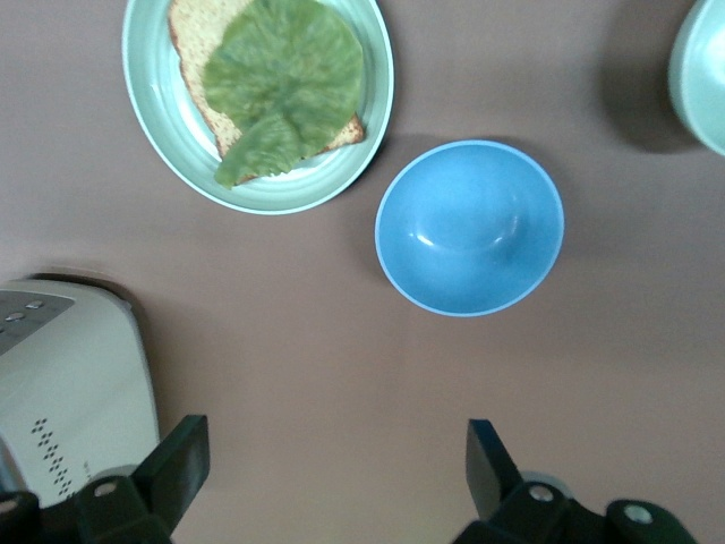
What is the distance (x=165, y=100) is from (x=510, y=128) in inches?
10.56

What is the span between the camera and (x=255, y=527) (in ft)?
1.892

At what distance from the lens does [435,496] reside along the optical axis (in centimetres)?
51.6

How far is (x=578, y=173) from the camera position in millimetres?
345

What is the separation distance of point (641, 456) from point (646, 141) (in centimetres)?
32.7

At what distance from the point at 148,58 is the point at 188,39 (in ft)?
0.134

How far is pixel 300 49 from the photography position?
30.0 cm

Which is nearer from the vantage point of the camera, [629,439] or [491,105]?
[491,105]

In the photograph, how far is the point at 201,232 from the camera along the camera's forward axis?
1.315 ft

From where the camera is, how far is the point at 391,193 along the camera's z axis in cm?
31.5

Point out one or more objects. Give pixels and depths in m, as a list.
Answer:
- toaster [68, 387]: 0.347 m

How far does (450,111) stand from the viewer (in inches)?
13.22

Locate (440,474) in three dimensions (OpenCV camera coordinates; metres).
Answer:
(0.084, 0.225, 0.498)

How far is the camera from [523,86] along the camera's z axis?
32.2cm

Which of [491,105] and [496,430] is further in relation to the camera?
[496,430]

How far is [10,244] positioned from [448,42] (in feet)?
1.457

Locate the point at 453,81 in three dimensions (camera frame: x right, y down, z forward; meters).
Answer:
(0.065, -0.146, 0.326)

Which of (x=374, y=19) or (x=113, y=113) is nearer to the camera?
(x=374, y=19)
